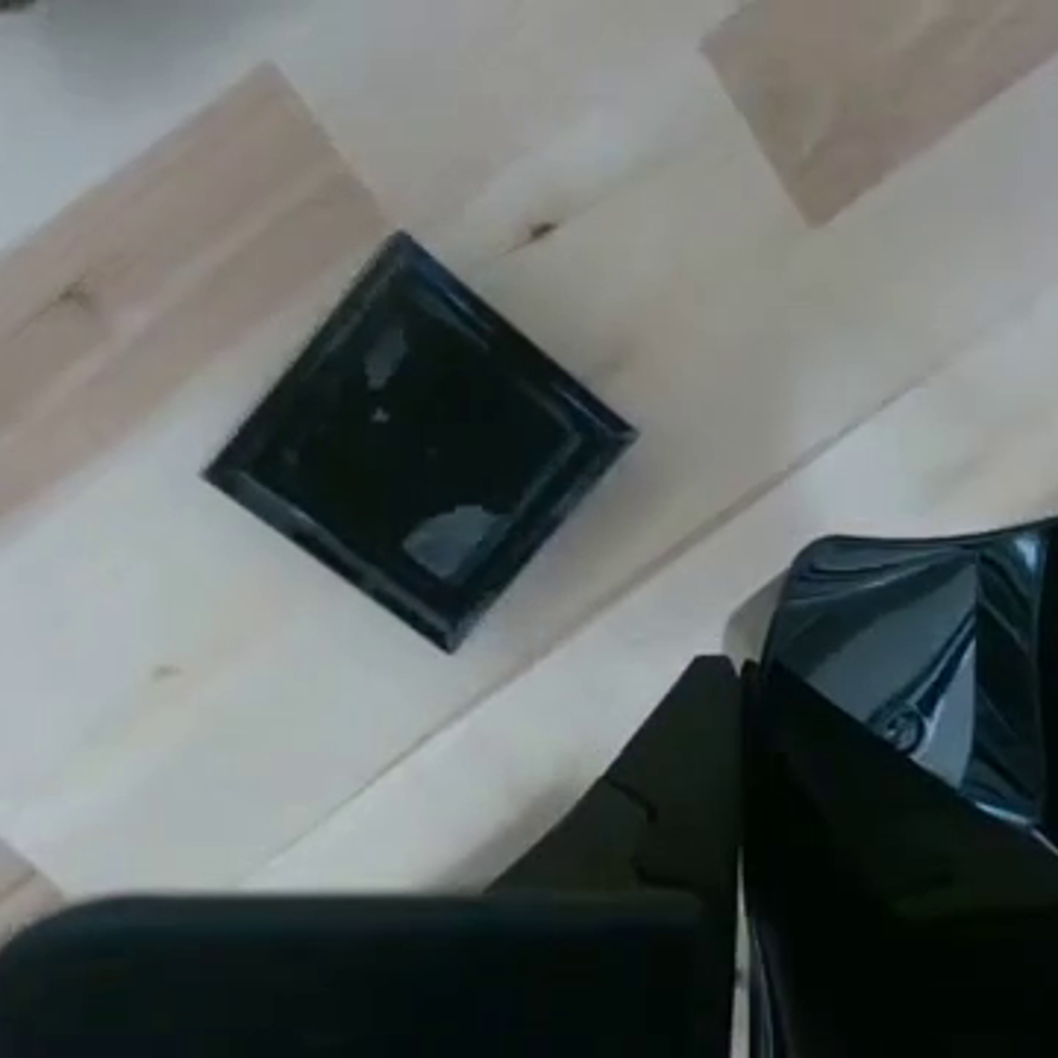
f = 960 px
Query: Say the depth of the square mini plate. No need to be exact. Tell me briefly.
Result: 20 cm.
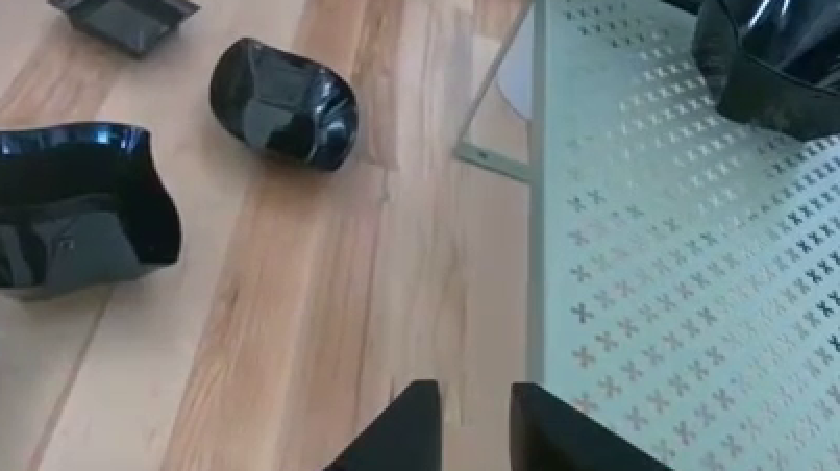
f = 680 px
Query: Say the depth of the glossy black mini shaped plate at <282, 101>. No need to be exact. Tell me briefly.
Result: 39 cm.
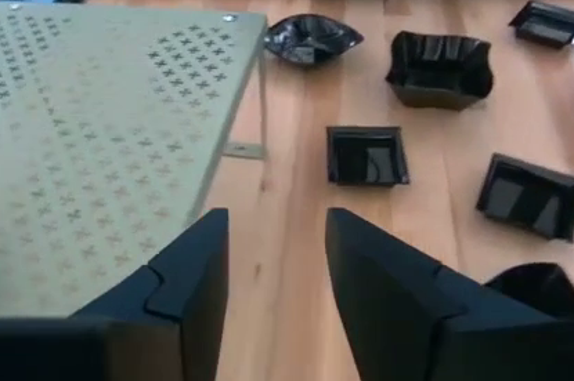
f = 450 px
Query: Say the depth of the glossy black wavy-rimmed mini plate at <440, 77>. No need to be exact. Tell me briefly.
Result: 42 cm.
